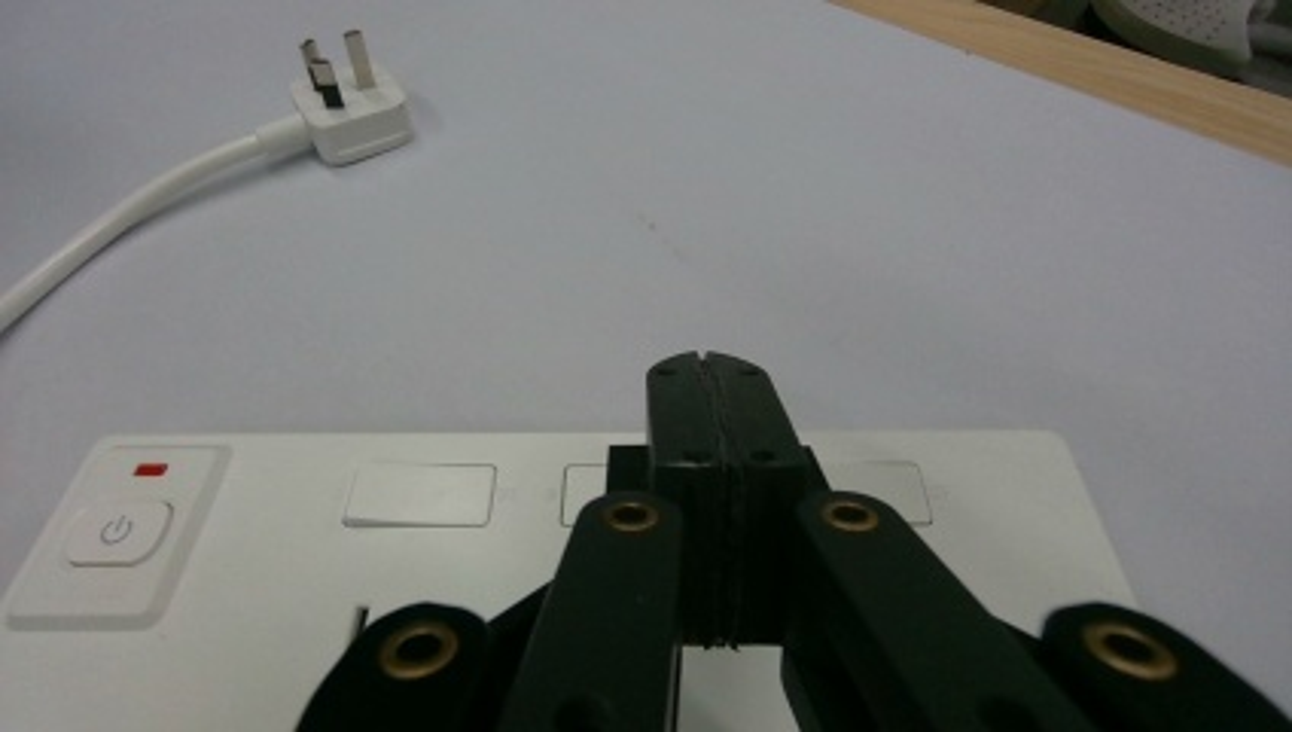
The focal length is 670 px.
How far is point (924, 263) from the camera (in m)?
0.207
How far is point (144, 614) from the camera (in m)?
0.120
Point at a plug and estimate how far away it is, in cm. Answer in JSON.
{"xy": [351, 102], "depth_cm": 23.8}
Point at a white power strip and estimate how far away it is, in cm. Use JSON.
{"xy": [227, 541], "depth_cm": 12.9}
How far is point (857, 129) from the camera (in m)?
0.251
